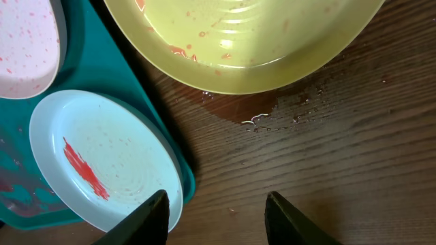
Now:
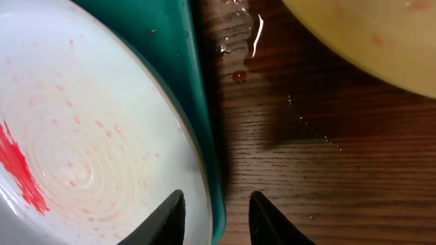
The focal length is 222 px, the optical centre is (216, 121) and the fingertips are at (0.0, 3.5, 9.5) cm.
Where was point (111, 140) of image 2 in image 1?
[128, 146]
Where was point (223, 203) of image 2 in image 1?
[192, 169]
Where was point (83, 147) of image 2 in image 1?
[116, 154]
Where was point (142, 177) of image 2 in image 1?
[147, 162]
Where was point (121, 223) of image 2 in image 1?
[146, 191]
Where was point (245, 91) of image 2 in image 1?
[181, 107]
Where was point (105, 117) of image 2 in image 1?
[122, 136]
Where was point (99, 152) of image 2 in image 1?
[125, 154]
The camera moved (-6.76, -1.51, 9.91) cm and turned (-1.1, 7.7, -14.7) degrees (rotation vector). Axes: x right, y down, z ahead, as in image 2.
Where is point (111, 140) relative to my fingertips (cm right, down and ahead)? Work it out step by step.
Match in image 1: (128, 146)
Lens distortion: small
Corrected for the turn = (128, 146) rotated by (1.1, -7.7, 14.7) degrees = (88, 115)
Disparity in y = 115 - 140 = -25 px
Pixels from centre = 115 - 121 = -6 px
Depth = (focal length · move down - pixels from centre · move ahead) / disparity = (222 · (-1.51) - (-6) · 9.91) / (-25) = (-335.22 - (-59.46)) / (-25) = -275.76 / (-25) = 11.0 cm
Right of the camera = (x - centre x) · depth / focal length = (111 - 216) · 11.0 / 222 = -5.2 cm
Down from the camera = (y - centre y) · depth / focal length = (140 - 121) · 11.0 / 222 = 0.9 cm
Offset = (right, down, depth) - fingertips = (-5.2, 0.9, 11.0) - (0.0, 3.5, 9.5) = (-5.2, -2.6, 1.5) cm
If I closed now, would that point be between the fingertips? no
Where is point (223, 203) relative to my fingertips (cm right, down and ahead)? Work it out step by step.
Match in image 1: (192, 169)
Lens distortion: small
Corrected for the turn = (192, 169) rotated by (1.1, -7.7, 14.7) degrees = (150, 154)
Disparity in x = 150 - 223 = -73 px
Pixels from centre = 150 - 216 = -66 px
Depth = (focal length · move right - pixels from centre · move ahead) / disparity = (222 · (-6.76) - (-66) · 9.91) / (-73) = (-1500.72 - (-654.06)) / (-73) = -846.66 / (-73) = 11.6 cm
Right of the camera = (x - centre x) · depth / focal length = (223 - 216) · 11.6 / 222 = 0.4 cm
Down from the camera = (y - centre y) · depth / focal length = (203 - 121) · 11.6 / 222 = 4.3 cm
Offset = (right, down, depth) - fingertips = (0.4, 4.3, 11.6) - (0.0, 3.5, 9.5) = (0.4, 0.8, 2.1) cm
If I closed now, would that point be between the fingertips? no
